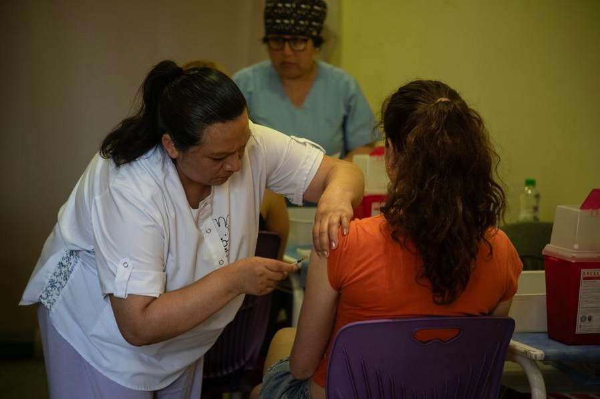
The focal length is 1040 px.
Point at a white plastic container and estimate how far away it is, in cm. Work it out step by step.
Location: (530, 303)
Edges: (527, 331), (532, 270)
Span in the image = √((532 − 527)² + (331 − 270)²) = 61 px
Real span ≈ 14.4 cm
Depth = focal length × real span ÷ span in the image = 1040 × 14.4 ÷ 61 = 245.5 cm
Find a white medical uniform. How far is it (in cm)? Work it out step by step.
Location: (157, 250)
Edges: (58, 331), (298, 138)
Span in the image = √((298 − 58)² + (331 − 138)²) = 308 px
Real span ≈ 69.0 cm
Depth = focal length × real span ÷ span in the image = 1040 × 69.0 ÷ 308 = 233.0 cm
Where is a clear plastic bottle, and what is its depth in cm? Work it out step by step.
Location: (529, 202)
Edges: (528, 221), (530, 178)
Span in the image = √((530 − 528)² + (221 − 178)²) = 43 px
Real span ≈ 13.3 cm
Depth = focal length × real span ÷ span in the image = 1040 × 13.3 ÷ 43 = 321.7 cm
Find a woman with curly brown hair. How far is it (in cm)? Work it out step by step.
Location: (409, 238)
Edges: (302, 395), (484, 125)
Span in the image = √((484 − 302)² + (395 − 125)²) = 326 px
Real span ≈ 67.4 cm
Depth = focal length × real span ÷ span in the image = 1040 × 67.4 ÷ 326 = 215.0 cm
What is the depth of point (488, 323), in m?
2.105
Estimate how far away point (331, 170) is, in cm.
251.9
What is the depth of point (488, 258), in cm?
221.8
